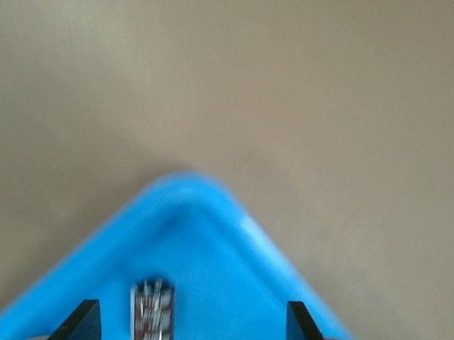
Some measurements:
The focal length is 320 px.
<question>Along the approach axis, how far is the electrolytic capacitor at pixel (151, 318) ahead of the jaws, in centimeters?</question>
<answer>Still 3.2 centimeters.</answer>
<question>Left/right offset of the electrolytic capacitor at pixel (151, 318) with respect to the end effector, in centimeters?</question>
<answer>2.8 centimeters left, approximately.</answer>
